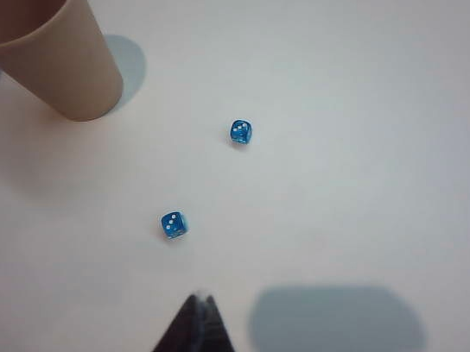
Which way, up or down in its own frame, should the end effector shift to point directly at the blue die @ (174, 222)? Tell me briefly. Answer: Move down.
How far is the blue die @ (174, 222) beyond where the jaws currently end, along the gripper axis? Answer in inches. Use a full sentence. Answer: The fingertips would come level with the blue die @ (174, 222) after a forward move of 4.4in.
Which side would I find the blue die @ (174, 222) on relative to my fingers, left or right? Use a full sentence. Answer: Relative to the end effector, the blue die @ (174, 222) falls on the left.
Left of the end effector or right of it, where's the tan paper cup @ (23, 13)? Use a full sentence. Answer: Compared with the jaws, the tan paper cup @ (23, 13) is off to the left.
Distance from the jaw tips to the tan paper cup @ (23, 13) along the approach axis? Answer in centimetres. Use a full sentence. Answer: Measured along the approach axis, the fingertips are short of the tan paper cup @ (23, 13) by 20.1cm.
